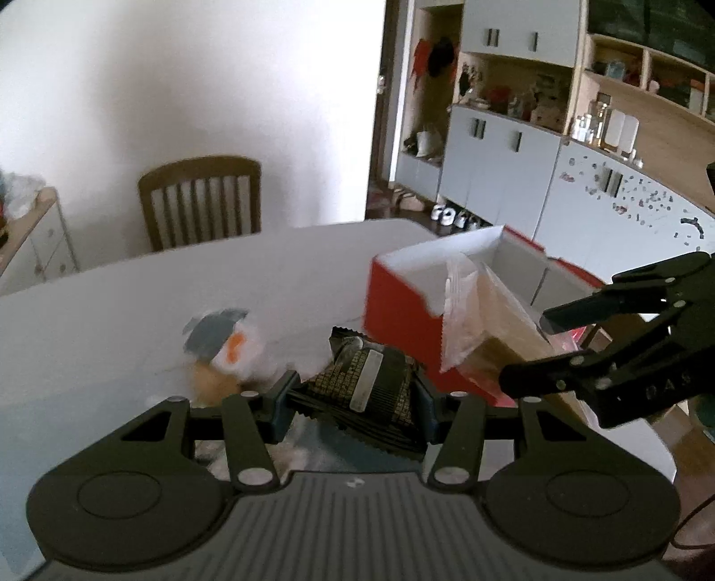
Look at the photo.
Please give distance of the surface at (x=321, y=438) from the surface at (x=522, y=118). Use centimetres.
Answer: The segment joining the surface at (x=321, y=438) and the surface at (x=522, y=118) has a length of 258.2cm.
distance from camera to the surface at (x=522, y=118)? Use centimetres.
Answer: As far as I can tell, the surface at (x=522, y=118) is 200.8cm from the camera.
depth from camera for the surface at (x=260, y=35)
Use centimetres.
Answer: The depth at the surface at (x=260, y=35) is 85.3cm.
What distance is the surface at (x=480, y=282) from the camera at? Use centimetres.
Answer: The distance from the camera to the surface at (x=480, y=282) is 21.4cm.
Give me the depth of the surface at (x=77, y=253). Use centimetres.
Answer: The depth of the surface at (x=77, y=253) is 94.0cm.
